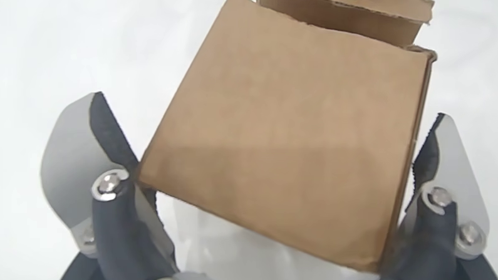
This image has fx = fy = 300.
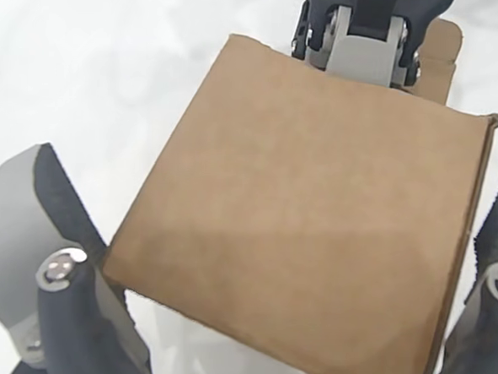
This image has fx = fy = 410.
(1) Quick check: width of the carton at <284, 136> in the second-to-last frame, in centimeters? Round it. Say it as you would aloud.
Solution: eight centimetres
